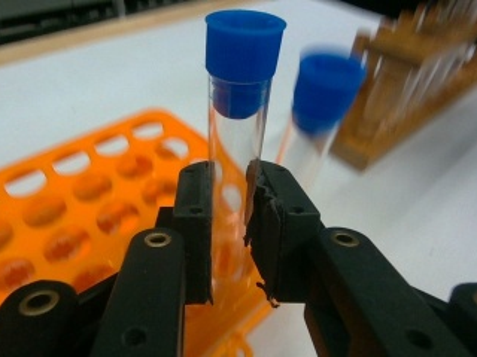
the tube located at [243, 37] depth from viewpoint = 54 millimetres.
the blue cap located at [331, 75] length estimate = 21 millimetres.
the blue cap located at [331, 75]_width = 15 millimetres.
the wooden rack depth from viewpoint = 178 millimetres.
